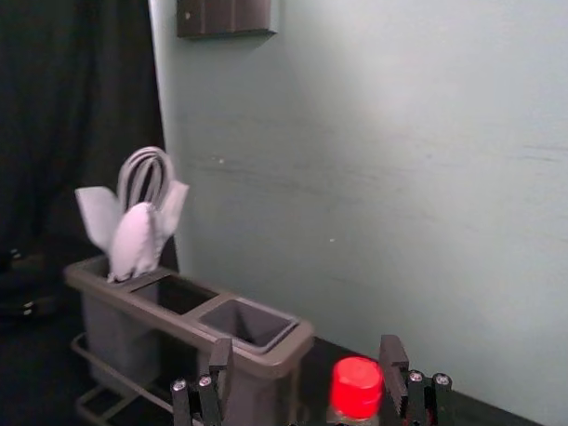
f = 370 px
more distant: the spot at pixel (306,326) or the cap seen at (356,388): spot at pixel (306,326)
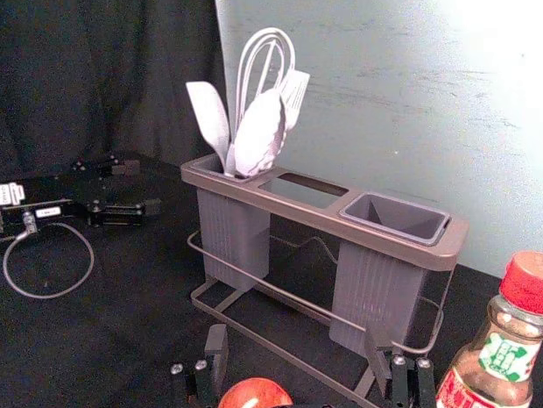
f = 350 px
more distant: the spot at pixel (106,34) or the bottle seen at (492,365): spot at pixel (106,34)
